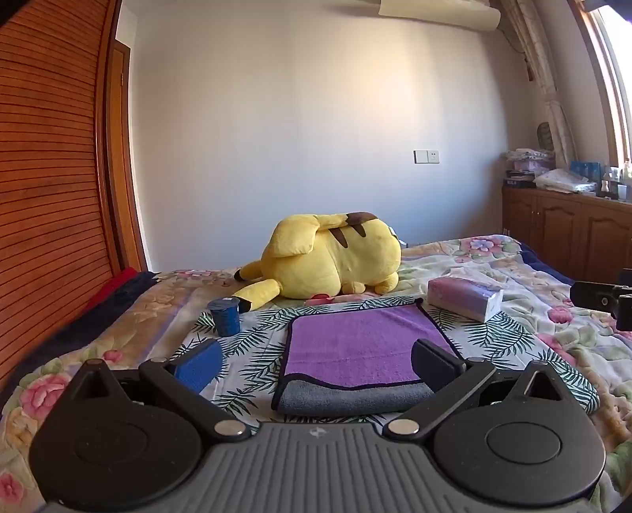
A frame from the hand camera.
the blue cup located at (x=225, y=315) camera range (m) ... 0.55
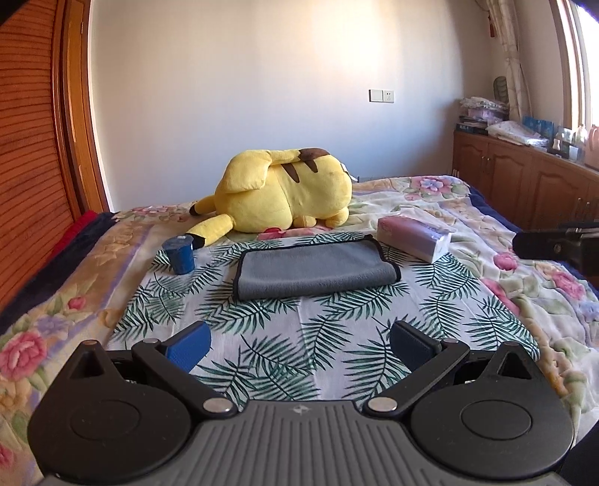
the small blue cup located at (x=181, y=255) camera range (m) ... 0.52
